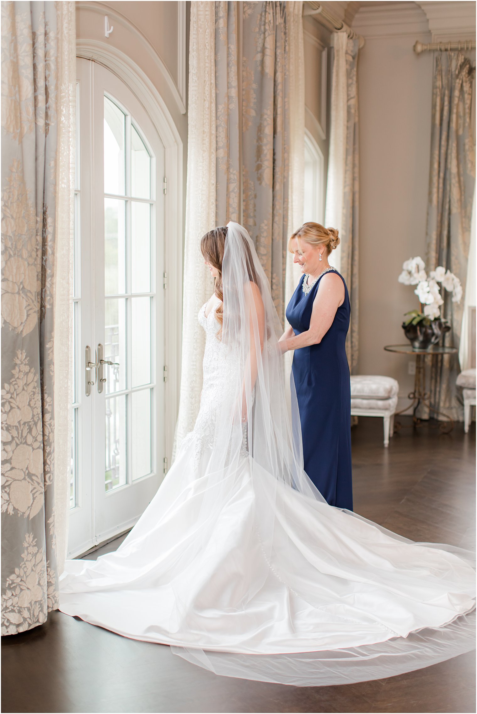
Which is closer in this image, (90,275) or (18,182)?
(18,182)

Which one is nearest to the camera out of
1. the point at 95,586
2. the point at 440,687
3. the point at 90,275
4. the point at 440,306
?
the point at 440,687

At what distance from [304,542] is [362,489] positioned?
1757 mm

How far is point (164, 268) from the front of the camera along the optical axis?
12.6ft

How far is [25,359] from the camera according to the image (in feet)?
7.70

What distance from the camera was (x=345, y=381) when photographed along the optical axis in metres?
3.31

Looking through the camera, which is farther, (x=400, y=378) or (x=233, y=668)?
(x=400, y=378)

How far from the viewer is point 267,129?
4.19 meters

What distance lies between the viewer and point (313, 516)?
276 centimetres

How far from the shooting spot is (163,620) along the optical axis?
2436mm

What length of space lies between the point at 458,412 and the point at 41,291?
533cm

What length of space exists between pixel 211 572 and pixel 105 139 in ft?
7.59

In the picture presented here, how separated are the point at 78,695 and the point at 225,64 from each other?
3.37 m

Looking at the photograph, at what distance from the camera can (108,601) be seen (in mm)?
2619

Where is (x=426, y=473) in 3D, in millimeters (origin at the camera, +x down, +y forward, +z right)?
(908, 4777, 1463)

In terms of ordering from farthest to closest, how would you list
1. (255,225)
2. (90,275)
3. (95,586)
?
(255,225)
(90,275)
(95,586)

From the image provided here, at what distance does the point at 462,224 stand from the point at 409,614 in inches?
196

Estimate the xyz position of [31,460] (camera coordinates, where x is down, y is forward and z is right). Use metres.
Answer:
(0.40, 2.41, -0.81)

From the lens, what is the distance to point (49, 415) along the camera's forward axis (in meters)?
2.47

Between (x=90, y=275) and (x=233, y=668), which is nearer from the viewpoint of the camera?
(x=233, y=668)

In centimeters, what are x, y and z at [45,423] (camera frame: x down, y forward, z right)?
(27, 247, -78)

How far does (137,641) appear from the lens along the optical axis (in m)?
2.39

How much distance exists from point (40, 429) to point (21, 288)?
0.56 metres
